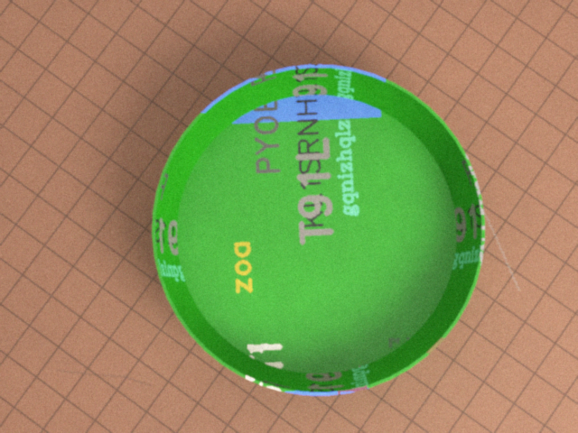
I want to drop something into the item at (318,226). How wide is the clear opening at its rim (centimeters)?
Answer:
11.9
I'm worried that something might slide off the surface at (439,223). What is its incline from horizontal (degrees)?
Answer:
0
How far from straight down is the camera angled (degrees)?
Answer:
6
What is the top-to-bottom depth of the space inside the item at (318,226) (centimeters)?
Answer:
2.2
